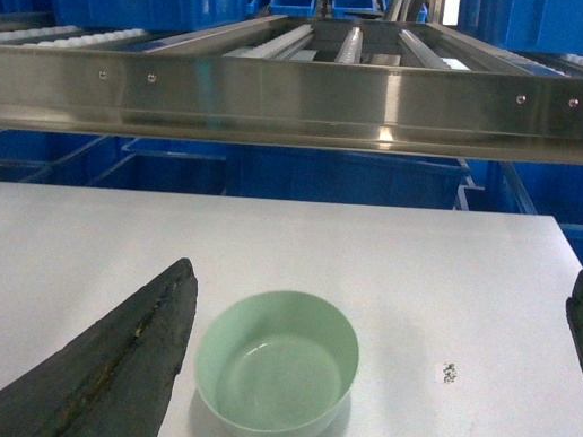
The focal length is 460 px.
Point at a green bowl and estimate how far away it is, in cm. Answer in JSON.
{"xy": [276, 358], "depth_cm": 38.3}
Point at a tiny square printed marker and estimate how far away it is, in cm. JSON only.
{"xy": [447, 373], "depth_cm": 38.0}
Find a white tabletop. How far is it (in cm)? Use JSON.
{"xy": [447, 269], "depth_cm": 50.1}
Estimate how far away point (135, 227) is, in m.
0.534
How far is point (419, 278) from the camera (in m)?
0.486
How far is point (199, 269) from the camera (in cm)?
47.9
